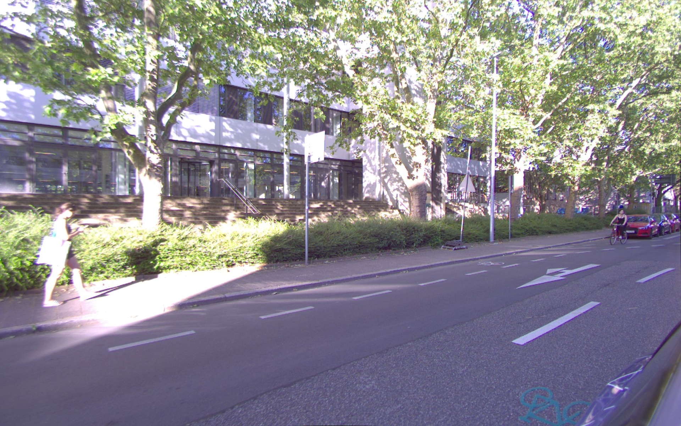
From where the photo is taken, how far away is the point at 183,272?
26.0ft

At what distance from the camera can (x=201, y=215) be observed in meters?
14.9

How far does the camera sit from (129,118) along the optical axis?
24.2ft

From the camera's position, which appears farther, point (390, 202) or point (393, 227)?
point (390, 202)

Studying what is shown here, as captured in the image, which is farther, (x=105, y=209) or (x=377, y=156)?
(x=377, y=156)

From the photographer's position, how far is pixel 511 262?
10.9m

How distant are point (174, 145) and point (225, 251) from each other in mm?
18818

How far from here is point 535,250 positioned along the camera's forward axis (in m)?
14.0

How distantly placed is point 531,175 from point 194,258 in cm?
5905

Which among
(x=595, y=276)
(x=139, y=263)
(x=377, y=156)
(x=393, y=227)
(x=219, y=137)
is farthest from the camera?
(x=377, y=156)

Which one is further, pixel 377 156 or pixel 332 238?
pixel 377 156

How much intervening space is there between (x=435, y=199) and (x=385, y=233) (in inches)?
643

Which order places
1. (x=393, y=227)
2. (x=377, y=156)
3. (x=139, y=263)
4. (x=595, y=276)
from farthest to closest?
(x=377, y=156), (x=393, y=227), (x=595, y=276), (x=139, y=263)

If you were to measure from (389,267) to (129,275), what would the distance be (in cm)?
616

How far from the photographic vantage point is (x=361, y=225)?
11881mm

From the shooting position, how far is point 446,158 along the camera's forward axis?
30.0m

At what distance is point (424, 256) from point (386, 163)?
47.2 ft

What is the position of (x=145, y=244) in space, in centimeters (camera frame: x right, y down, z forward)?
(-415, 74, 766)

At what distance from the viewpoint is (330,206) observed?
2054 centimetres

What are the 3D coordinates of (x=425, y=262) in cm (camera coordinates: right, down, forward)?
(265, 153, 1047)

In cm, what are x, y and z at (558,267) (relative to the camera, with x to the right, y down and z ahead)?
(598, 152, 948)

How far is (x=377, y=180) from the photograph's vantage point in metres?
24.7

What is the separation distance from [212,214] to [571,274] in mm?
13249
